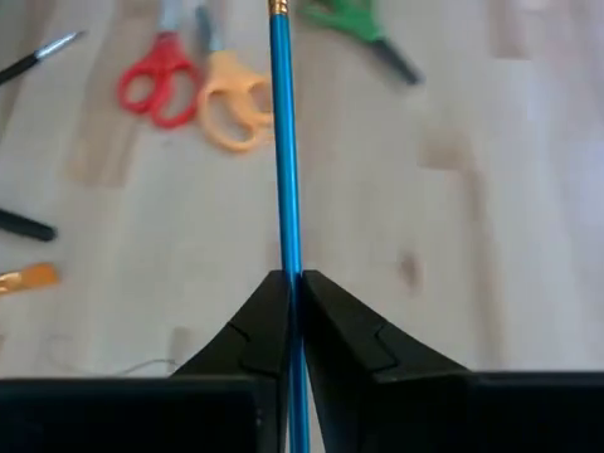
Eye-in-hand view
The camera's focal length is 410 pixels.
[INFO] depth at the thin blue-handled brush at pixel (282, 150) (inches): 4.9
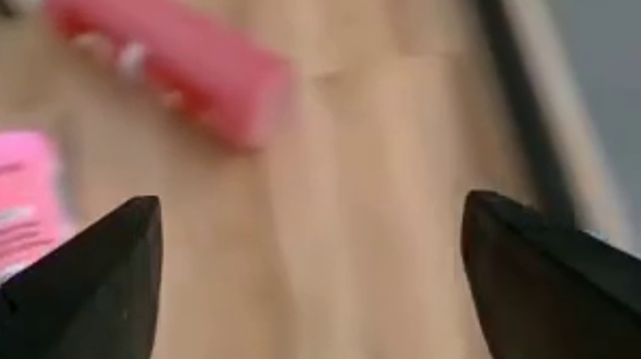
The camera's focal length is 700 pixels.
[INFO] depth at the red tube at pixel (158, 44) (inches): 13.6
